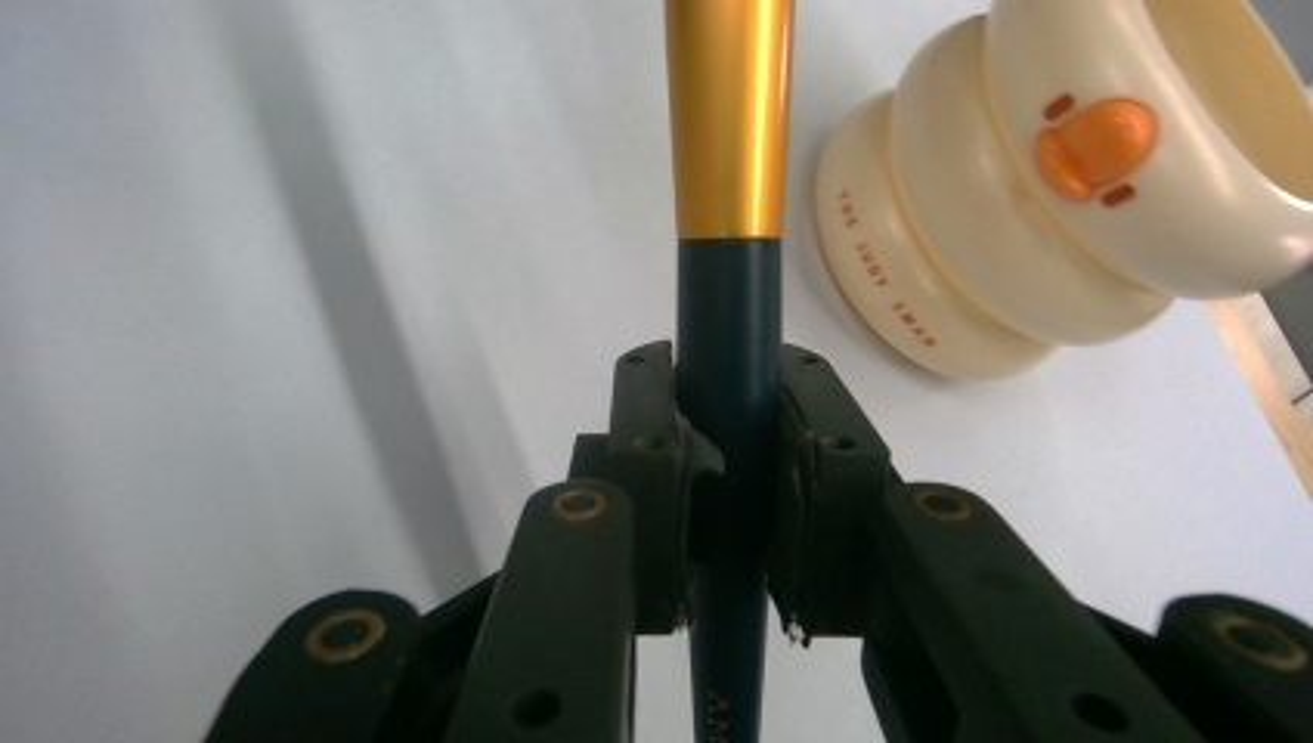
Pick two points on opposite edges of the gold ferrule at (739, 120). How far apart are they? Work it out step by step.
True size ≈ 1.2 cm
Edge pixels: (673, 120), (788, 120)
Size in pixels = 788 − 673 = 115 px
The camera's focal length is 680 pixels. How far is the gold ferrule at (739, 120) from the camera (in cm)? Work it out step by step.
Distance = focal length × true size ÷ size in pixels = 680 × 1.2 ÷ 115 = 7.1 cm
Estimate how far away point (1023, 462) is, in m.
0.230
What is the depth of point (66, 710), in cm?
10.6
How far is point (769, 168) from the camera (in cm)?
6.9
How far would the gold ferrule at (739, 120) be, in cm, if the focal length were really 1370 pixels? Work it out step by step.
Distance = focal length × true size ÷ size in pixels = 1370 × 1.2 ÷ 115 = 14.3 cm
